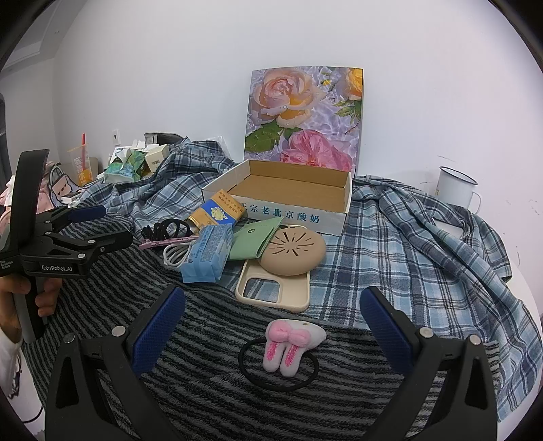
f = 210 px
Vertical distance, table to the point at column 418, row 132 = 16.8 centimeters
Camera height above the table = 15.1 centimeters
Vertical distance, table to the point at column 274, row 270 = 0.0 centimeters
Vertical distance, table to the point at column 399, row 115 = 20.0 centimeters
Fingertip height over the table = 5.4 centimeters
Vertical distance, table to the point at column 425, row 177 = 5.5 centimeters
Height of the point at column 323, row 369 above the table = 0.0 centimeters
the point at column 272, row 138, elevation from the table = 9.4 centimeters
